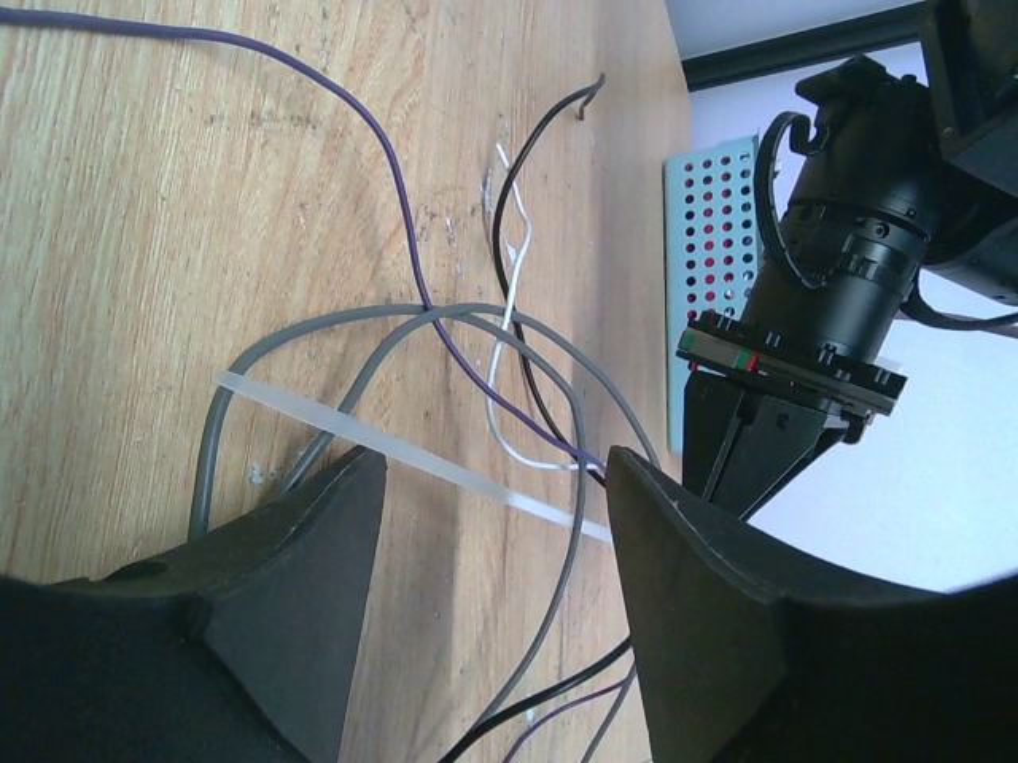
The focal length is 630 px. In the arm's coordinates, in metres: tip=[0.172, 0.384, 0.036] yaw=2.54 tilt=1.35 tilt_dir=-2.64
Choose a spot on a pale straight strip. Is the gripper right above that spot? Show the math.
Pale straight strip: pixel (291, 404)
Spot straight below the gripper: (377, 464)
Error right in the image ≈ -0.032 m
Error up in the image ≈ 0.012 m
Image right, in the arm's axes = (cos(yaw), sin(yaw)) = (cos(2.54), sin(2.54)) = (-0.824, 0.566)
Image up, in the arm's axes = (-sin(yaw), cos(yaw)) = (-0.566, -0.824)
Move = error right * image right + error up * image up = -0.032 * (-0.824, 0.566) + 0.012 * (-0.566, -0.824) = (0.020, -0.028) m
New position = tip + move = (0.172, 0.384) + (0.020, -0.028) = (0.192, 0.356) m
Length of the move = sqrt(0.020^2 + (-0.028)^2) = 0.034 m
Lined up (within 0.02 m)? 0.034 >= 0.02, so no
